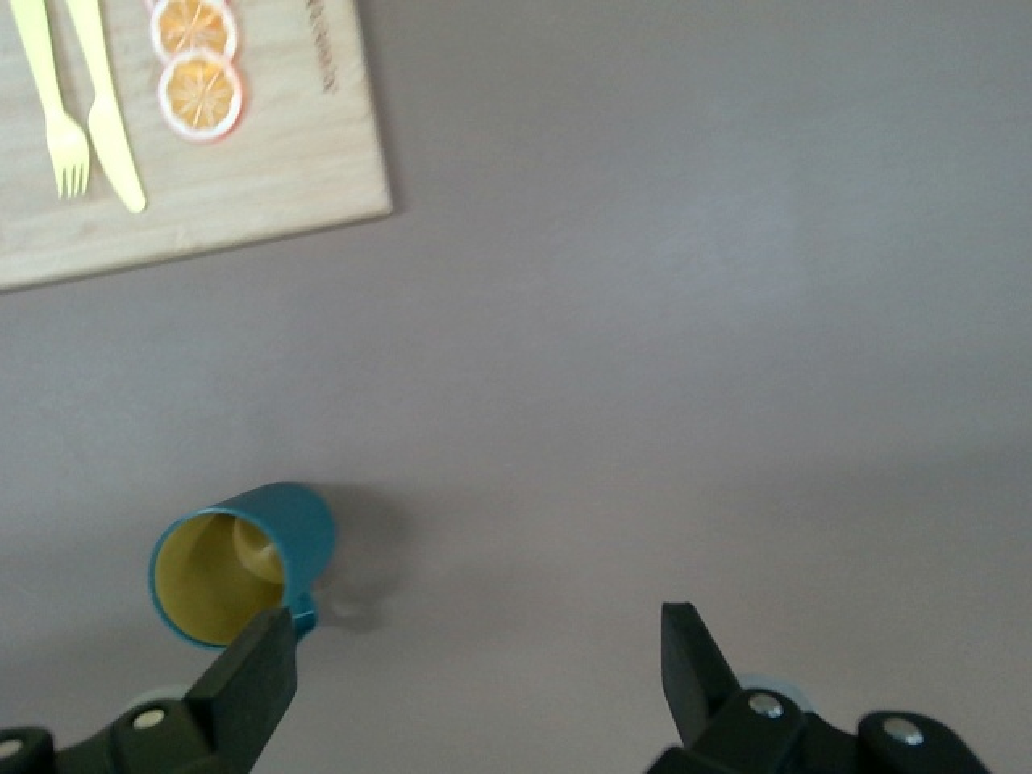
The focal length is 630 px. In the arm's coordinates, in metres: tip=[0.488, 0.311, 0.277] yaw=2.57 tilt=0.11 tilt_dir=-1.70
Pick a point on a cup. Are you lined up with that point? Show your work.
Cup: pixel (245, 555)
Where the gripper would land: (520, 469)
Error right in the image ~ -0.195 m
Error up in the image ~ -0.059 m
Image right, in the arm's axes = (cos(yaw), sin(yaw)) = (cos(2.57), sin(2.57)) = (-0.841, 0.541)
Image up, in the arm's axes = (-sin(yaw), cos(yaw)) = (-0.541, -0.841)
Move = error right * image right + error up * image up = -0.195 * (-0.841, 0.541) + (-0.059) * (-0.541, -0.841) = (0.196, -0.056) m
Goal = tip + move = (0.488, 0.311) + (0.196, -0.056) = (0.684, 0.255) m
Length of the move = sqrt(0.196**2 + (-0.056)**2) = 0.204 m
Lined up (within 0.02 m)? 0.204 >= 0.02, so no
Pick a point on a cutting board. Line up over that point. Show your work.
Cutting board: pixel (299, 168)
Where the gripper would land: (520, 469)
Error right in the image ~ -0.145 m
Error up in the image ~ 0.207 m
Image right, in the arm's axes = (cos(yaw), sin(yaw)) = (cos(2.57), sin(2.57)) = (-0.841, 0.541)
Image up, in the arm's axes = (-sin(yaw), cos(yaw)) = (-0.541, -0.841)
Move = error right * image right + error up * image up = -0.145 * (-0.841, 0.541) + 0.207 * (-0.541, -0.841) = (0.010, -0.253) m
Goal = tip + move = (0.488, 0.311) + (0.010, -0.253) = (0.498, 0.058) m
Length of the move = sqrt(0.010**2 + (-0.253)**2) = 0.253 m
Lined up before the move (within 0.02 m)? 0.253 >= 0.02, so no
